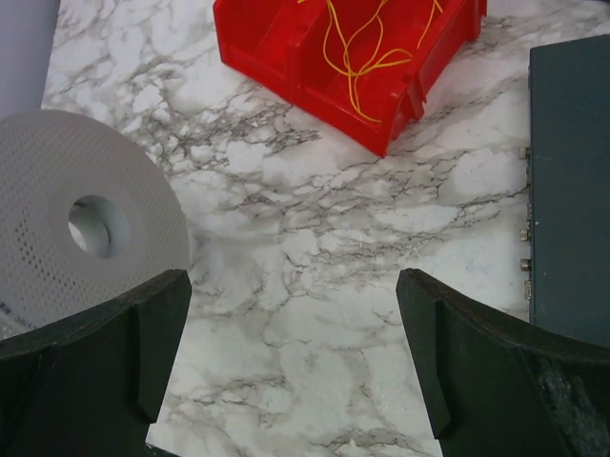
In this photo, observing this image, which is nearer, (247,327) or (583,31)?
(583,31)

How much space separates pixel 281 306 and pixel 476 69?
0.304 meters

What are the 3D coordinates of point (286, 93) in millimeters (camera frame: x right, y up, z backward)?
(-22, 144, -394)

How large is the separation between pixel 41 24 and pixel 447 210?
812 mm

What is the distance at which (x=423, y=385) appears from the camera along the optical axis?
0.121 metres

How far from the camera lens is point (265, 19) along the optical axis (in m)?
0.444

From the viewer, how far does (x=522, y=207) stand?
319mm

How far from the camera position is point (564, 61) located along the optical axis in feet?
0.923

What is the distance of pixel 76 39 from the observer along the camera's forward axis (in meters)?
0.639

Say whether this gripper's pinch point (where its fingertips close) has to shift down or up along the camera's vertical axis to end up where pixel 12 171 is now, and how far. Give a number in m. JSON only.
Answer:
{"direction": "up", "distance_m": 0.059}

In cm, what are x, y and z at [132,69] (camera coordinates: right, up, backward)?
(-26.7, 24.5, -56.4)

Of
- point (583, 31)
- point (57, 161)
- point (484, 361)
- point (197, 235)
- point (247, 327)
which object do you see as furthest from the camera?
point (197, 235)

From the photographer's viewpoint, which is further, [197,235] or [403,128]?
[197,235]

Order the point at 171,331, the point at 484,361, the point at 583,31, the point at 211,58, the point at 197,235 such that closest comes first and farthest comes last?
the point at 484,361 → the point at 171,331 → the point at 583,31 → the point at 197,235 → the point at 211,58

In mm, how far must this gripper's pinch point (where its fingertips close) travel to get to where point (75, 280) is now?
203

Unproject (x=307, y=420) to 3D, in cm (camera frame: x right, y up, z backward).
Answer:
(0.0, -19.1, -37.4)

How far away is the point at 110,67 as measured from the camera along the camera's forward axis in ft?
1.928

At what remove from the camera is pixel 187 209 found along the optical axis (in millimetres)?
479

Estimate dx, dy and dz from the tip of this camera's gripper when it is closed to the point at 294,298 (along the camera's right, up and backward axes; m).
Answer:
(-0.008, -0.053, -0.250)

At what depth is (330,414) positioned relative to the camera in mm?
365

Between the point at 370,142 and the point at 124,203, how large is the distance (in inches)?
8.68

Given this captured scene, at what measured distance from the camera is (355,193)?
0.385 meters

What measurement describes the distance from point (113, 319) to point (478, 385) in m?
0.088

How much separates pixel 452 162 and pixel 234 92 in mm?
281

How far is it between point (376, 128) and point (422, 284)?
24.3 cm

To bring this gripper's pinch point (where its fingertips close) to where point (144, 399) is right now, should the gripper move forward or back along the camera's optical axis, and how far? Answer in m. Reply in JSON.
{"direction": "back", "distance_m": 0.041}
